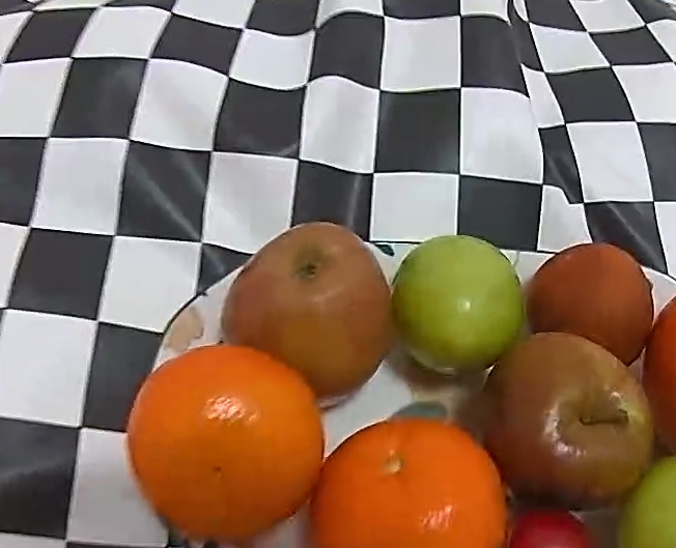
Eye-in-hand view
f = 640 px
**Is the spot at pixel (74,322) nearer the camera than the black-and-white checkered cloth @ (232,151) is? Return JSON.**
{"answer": true}

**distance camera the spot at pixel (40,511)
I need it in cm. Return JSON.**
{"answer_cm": 20.5}

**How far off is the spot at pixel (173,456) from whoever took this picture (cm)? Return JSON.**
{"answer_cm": 17.8}

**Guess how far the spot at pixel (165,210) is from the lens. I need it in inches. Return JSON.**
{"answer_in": 10.8}

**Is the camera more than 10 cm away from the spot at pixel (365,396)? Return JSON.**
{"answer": true}

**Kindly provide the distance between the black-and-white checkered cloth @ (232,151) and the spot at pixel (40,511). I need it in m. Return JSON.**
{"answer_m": 0.170}

